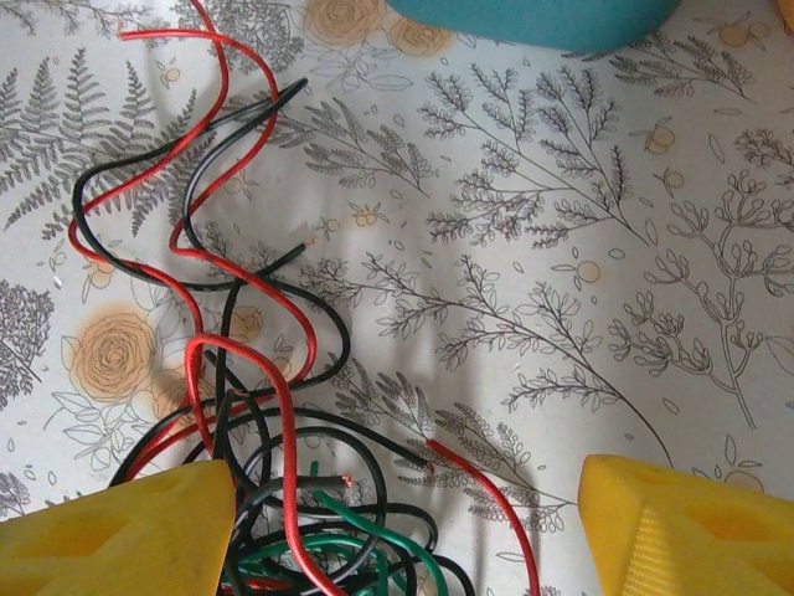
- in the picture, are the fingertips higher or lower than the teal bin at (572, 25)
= lower
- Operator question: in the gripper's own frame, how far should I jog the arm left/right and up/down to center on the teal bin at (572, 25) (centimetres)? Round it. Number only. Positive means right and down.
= 7, -9
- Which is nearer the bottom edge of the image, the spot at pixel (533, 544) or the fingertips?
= the spot at pixel (533, 544)
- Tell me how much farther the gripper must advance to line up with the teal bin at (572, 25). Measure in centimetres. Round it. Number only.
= 16
